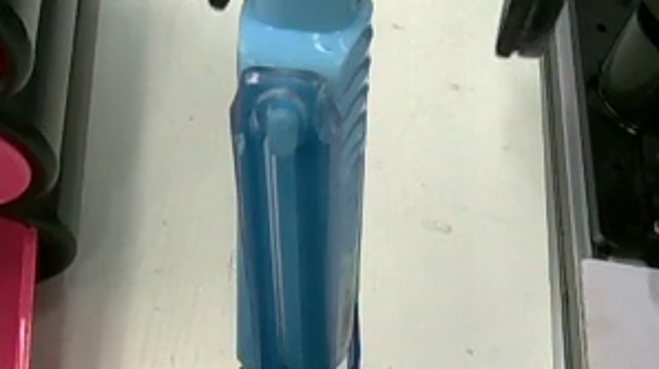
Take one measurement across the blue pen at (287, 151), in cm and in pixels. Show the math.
Real span ~ 1.4 cm
Opposite edges: (233, 149), (364, 154)
Span in the image = sqrt((364 - 233)**2 + (154 - 149)**2) = 131 px
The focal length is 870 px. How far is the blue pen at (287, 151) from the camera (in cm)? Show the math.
Depth = focal length * real span / span in the image = 870 * 1.4 / 131 = 9.3 cm
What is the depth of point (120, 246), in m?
0.399
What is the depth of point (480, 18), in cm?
50.7
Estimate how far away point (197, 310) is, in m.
0.391
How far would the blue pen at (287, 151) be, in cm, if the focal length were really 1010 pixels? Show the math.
Depth = focal length * real span / span in the image = 1010 * 1.4 / 131 = 10.8 cm
